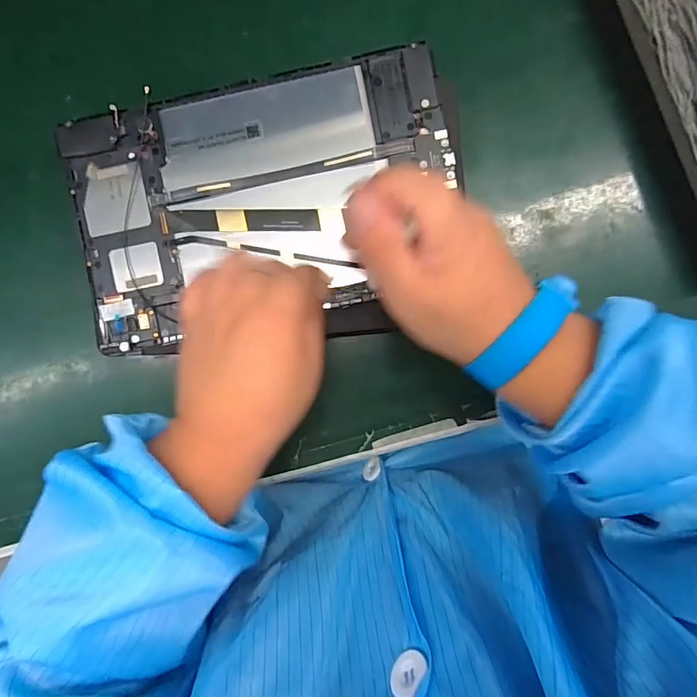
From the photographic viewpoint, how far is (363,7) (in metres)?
0.30

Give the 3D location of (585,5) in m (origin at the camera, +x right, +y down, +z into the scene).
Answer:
(0.158, -0.228, 0.291)

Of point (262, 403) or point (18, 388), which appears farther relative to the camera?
point (18, 388)

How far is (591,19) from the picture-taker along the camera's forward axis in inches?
11.44

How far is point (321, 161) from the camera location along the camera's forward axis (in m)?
0.28

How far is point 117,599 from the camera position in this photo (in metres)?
0.18

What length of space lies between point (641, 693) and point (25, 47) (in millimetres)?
487

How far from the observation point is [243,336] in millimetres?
221

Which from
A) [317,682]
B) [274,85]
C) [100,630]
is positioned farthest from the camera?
[274,85]

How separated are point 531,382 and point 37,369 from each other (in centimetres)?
34.7

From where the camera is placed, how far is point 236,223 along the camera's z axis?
11.05 inches

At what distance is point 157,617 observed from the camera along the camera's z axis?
0.673 feet

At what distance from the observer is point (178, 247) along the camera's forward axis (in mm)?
281

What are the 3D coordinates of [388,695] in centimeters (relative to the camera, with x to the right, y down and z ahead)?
(1.8, 15.7, 19.8)

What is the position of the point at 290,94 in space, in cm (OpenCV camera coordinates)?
(-3.7, -16.0, 27.6)

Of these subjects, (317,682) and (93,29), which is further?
(93,29)

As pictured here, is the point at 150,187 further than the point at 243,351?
Yes

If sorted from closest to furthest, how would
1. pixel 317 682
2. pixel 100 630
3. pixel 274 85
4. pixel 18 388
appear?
pixel 100 630 < pixel 317 682 < pixel 274 85 < pixel 18 388

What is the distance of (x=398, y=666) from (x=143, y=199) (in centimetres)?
29.9

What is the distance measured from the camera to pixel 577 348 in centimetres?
20.3

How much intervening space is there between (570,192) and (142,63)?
0.30 meters

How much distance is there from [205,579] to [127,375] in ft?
0.69

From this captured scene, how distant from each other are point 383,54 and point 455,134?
6.5 centimetres
